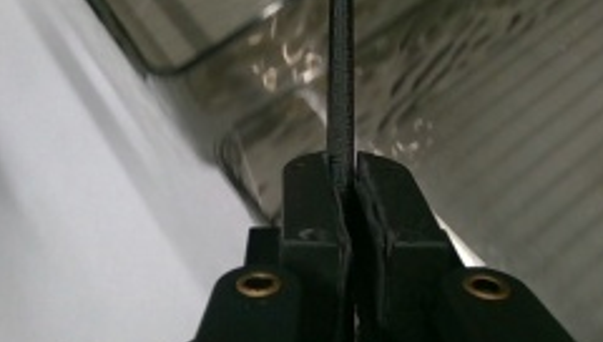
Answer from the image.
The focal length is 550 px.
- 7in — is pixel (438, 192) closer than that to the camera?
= No.
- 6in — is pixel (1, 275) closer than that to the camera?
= No.
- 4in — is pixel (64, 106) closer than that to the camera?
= No.
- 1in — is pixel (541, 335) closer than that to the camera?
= No.
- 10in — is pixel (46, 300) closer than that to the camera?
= Yes.
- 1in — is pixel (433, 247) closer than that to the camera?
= No.
